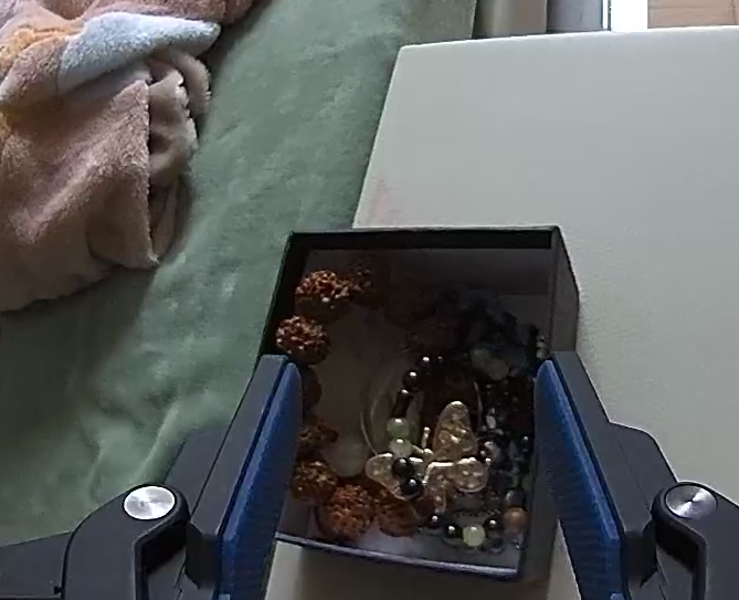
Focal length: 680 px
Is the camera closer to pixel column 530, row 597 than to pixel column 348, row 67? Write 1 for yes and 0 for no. 1
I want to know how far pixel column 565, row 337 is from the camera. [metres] Relative to the camera, pixel column 565, row 337 sits at a depth of 0.227 m.
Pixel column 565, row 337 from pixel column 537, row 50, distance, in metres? From pixel column 565, row 337 to pixel column 537, row 50 it is 0.163 m.
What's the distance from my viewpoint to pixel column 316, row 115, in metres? The distance from the camera to pixel column 316, row 115 comes out to 0.361 m.
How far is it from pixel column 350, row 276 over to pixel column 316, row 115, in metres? Measured point to point, pixel column 350, row 276 and pixel column 316, row 115 are 0.149 m apart.
